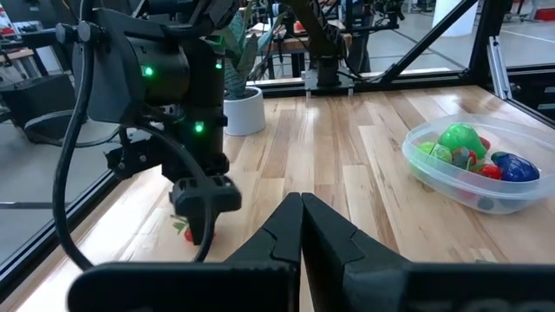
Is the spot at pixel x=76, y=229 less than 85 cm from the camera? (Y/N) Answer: Y
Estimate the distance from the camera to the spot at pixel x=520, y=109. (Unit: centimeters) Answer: 54.0
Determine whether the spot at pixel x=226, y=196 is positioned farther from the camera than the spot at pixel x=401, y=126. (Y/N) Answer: N
